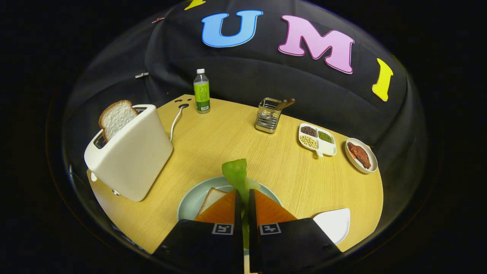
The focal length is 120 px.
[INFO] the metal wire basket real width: 7.2 cm
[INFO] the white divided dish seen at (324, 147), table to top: 2.3 cm
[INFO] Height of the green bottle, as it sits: 19.8 cm
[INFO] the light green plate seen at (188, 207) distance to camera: 18.1 cm
